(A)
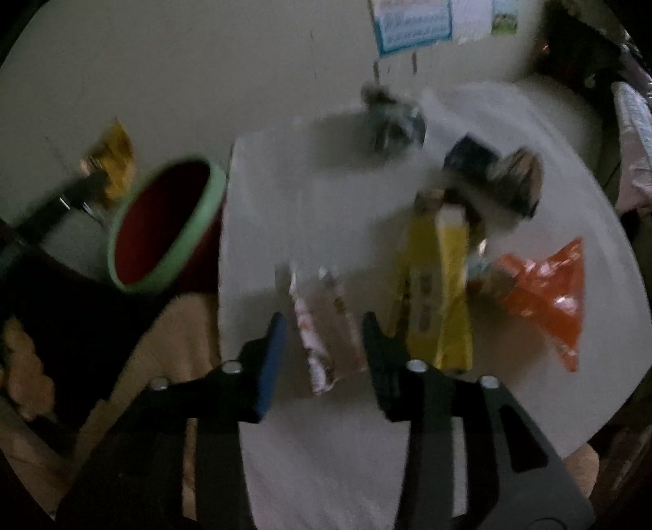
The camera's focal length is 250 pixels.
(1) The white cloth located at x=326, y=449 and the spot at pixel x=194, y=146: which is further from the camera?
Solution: The spot at pixel x=194, y=146
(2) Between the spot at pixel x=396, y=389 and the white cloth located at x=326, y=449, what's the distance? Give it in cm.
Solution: Roughly 14.8cm
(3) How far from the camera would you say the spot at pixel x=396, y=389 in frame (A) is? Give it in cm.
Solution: Roughly 7.2cm
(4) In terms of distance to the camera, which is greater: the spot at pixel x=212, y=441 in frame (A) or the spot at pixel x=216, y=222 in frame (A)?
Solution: The spot at pixel x=216, y=222 in frame (A)
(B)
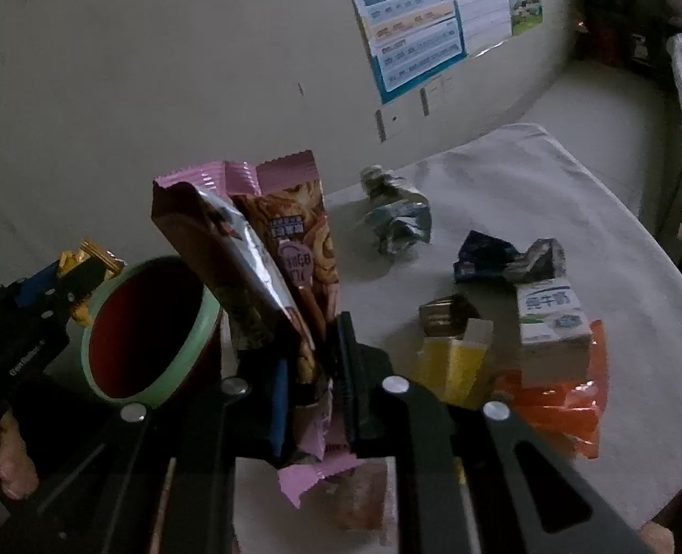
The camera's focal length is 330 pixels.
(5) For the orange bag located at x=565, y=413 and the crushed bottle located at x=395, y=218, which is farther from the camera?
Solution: The crushed bottle
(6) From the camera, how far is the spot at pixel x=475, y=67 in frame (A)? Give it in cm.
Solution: Roughly 73.5cm
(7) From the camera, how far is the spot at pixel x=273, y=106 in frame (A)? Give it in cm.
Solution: Roughly 51.3cm
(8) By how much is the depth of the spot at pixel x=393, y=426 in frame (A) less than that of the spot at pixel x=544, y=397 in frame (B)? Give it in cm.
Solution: 4.1cm
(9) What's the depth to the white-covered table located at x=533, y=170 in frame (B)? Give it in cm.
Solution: Roughly 39.4cm
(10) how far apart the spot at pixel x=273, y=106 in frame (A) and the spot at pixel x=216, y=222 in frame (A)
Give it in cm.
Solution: Roughly 39.2cm
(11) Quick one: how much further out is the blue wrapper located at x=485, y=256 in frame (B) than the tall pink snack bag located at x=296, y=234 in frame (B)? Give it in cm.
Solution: Roughly 21.2cm
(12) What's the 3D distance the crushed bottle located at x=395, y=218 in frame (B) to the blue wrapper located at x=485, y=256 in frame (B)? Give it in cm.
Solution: Roughly 10.5cm
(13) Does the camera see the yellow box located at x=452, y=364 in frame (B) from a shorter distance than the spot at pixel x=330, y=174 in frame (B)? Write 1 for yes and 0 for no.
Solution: 1
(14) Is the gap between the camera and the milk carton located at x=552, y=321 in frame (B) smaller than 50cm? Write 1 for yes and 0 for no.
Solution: 1
